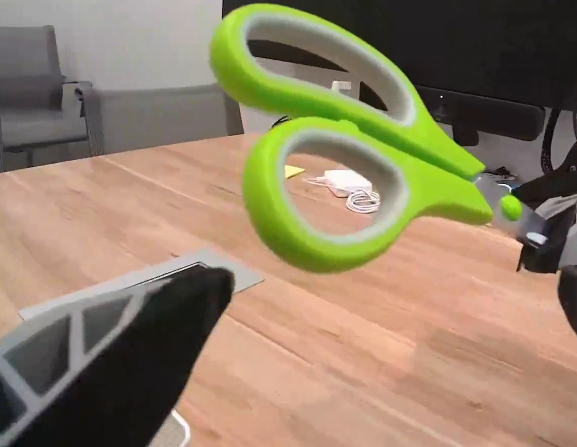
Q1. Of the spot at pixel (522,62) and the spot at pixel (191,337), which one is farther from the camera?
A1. spot at pixel (522,62)

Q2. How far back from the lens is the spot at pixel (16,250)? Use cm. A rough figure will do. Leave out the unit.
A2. 68

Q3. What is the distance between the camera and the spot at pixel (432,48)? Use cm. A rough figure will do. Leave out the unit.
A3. 105

